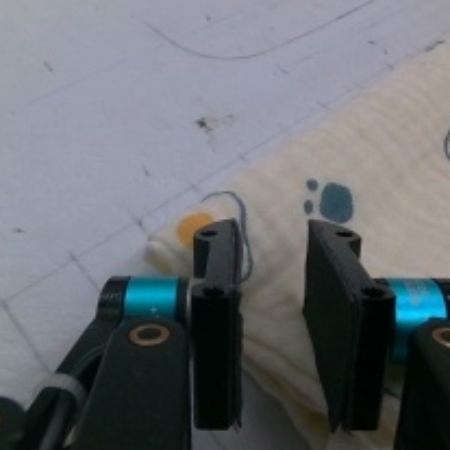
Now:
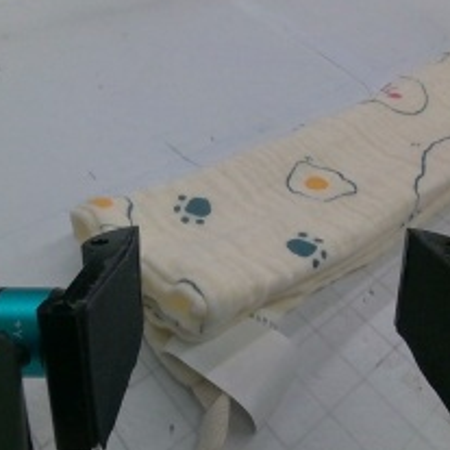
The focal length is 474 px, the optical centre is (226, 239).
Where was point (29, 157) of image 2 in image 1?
out of view
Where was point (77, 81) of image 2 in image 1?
out of view
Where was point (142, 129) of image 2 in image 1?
[115, 7]
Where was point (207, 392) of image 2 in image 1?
hidden
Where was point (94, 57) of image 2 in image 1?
out of view
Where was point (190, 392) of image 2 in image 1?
hidden
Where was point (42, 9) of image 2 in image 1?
out of view
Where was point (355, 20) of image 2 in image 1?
out of view
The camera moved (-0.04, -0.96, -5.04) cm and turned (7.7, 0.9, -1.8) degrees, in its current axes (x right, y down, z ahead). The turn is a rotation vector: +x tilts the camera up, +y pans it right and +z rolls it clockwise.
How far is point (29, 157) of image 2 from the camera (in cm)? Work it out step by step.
In image 1: out of view, so can't triangulate
Estimated depth: about 21.7 cm
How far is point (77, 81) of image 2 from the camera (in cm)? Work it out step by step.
In image 1: out of view, so can't triangulate
Estimated depth: about 26.0 cm
